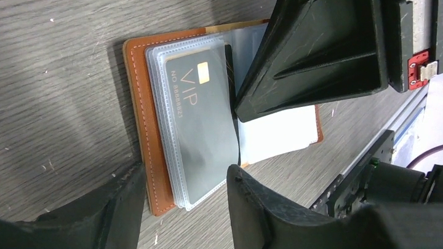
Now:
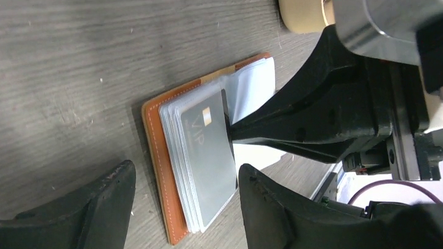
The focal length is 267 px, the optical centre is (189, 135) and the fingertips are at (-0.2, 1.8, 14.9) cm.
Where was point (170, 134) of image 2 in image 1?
[155, 85]
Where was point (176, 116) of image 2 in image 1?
[159, 64]
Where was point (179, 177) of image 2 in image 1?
[166, 143]
